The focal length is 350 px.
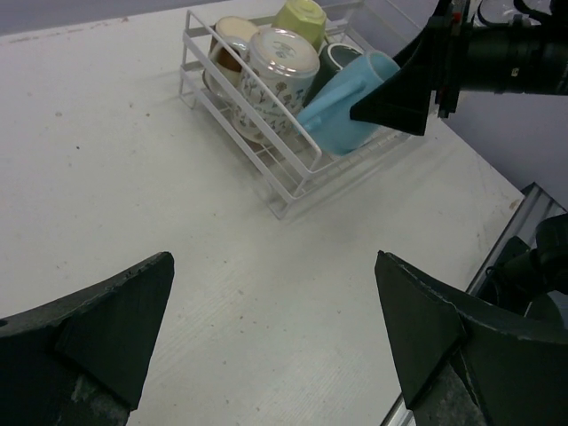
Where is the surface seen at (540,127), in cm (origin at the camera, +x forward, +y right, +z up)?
(67.2, 49.4, 17.4)

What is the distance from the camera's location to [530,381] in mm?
64

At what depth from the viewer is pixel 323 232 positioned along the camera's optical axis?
48.6 centimetres

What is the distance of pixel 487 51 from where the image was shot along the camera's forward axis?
29.6 centimetres

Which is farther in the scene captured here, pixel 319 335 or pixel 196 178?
pixel 196 178

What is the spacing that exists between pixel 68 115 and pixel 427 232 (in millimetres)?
543

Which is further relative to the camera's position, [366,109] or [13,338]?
[366,109]

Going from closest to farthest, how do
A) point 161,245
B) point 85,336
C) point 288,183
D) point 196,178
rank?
point 85,336 → point 161,245 → point 196,178 → point 288,183

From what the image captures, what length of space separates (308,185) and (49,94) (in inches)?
14.52

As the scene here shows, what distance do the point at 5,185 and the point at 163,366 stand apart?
261 mm

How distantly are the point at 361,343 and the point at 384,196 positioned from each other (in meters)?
0.244

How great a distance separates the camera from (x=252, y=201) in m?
0.472

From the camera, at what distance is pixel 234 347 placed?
1.213 feet

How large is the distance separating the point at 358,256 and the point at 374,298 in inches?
2.40

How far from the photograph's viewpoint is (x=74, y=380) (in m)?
0.086

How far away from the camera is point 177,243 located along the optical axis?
406 mm

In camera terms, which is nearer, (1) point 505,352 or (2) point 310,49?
(1) point 505,352

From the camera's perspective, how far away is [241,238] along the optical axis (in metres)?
0.439

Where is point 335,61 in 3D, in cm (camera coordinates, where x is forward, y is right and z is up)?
(47.3, 6.4, 21.2)

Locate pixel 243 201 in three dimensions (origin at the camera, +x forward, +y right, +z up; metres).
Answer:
(0.468, -0.062, 0.020)

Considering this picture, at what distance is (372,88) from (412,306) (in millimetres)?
286

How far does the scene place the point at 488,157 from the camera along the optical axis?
76.3 centimetres

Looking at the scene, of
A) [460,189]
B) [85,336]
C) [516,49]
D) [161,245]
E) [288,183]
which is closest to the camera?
[85,336]
